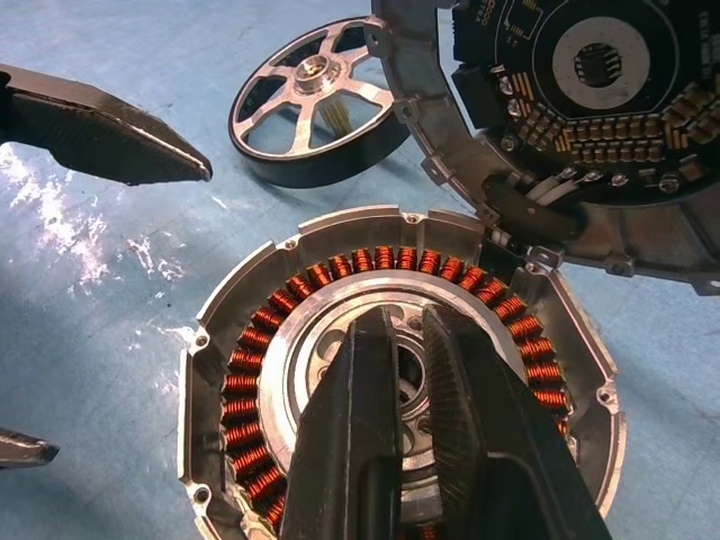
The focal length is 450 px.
[request] Need depth of pixel (x=618, y=230) from the camera. Use a full sentence.
[reply] Pixel (x=618, y=230) is at a depth of 91mm.
[request] From where this photo was taken, how far away is pixel (x=557, y=272)? Use a full sentence.
[reply] Along the camera's viewing axis, pixel (x=557, y=272) is 109mm out.
[request] If I'm looking through this camera, how far away is pixel (x=548, y=134)? Use a full sentence.
[reply] Relative to the camera, pixel (x=548, y=134) sits at a depth of 91mm.
[request] Pixel (x=502, y=327) is how far from the camera? Use a full sentence.
[reply] In camera coordinates, pixel (x=502, y=327) has a depth of 109mm.
[request] What's nearer the camera in this picture, pixel (x=70, y=64) or pixel (x=86, y=369)? Use a full sentence.
[reply] Between pixel (x=70, y=64) and pixel (x=86, y=369), the one closer to the camera is pixel (x=86, y=369).
[request] what is distance between pixel (x=86, y=369) and pixel (x=618, y=230)
Use a full sentence.
[reply] The direct distance between pixel (x=86, y=369) and pixel (x=618, y=230) works out to 154mm.
